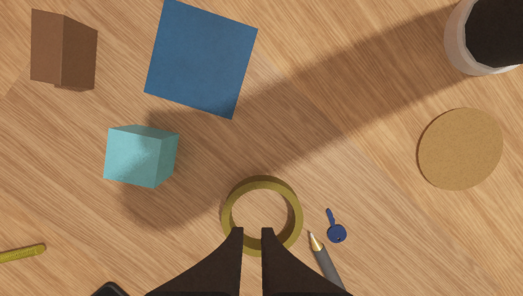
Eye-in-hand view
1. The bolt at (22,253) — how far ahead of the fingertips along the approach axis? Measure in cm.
15.8 centimetres
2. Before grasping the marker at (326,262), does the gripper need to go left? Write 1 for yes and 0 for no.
0
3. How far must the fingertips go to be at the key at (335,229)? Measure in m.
0.209 metres
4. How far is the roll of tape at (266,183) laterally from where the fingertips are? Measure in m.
Right: 0.014 metres
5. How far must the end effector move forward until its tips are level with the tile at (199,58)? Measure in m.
0.160 metres
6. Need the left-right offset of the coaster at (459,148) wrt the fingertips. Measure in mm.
Right: 243 millimetres
